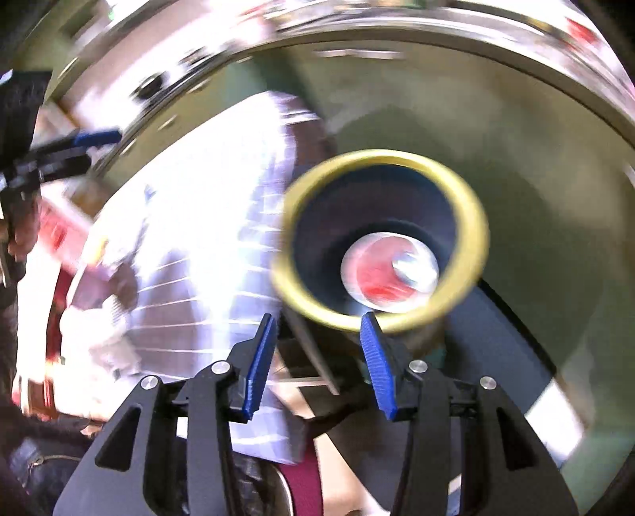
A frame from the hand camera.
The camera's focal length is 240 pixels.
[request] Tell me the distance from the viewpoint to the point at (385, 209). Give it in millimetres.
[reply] 389
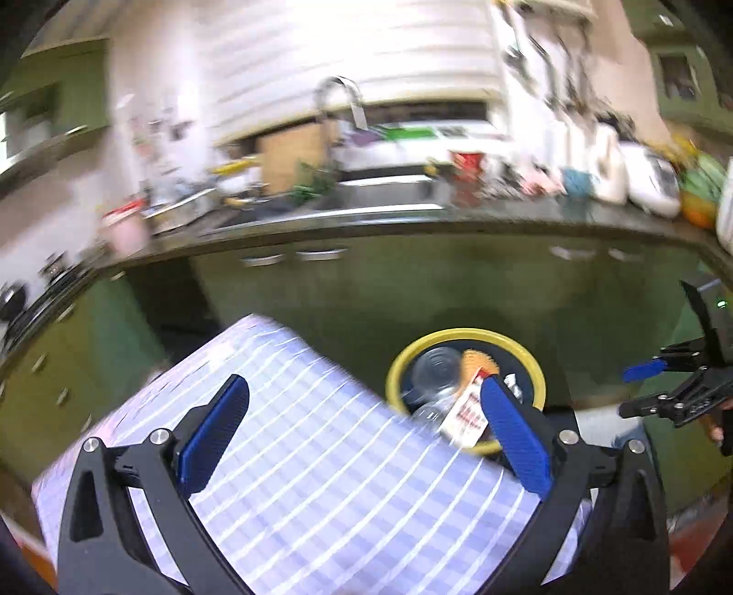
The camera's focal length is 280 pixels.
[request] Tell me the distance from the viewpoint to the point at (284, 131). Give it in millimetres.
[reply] 1103
